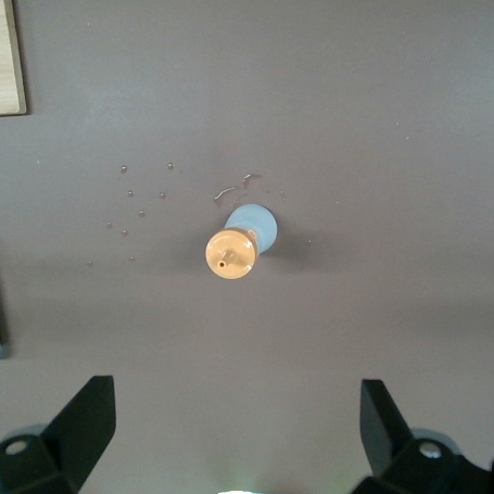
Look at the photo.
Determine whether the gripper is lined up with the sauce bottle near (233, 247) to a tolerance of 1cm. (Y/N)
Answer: N
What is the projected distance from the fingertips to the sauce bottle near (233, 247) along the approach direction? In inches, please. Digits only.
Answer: 11.0
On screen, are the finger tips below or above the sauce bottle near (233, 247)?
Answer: below
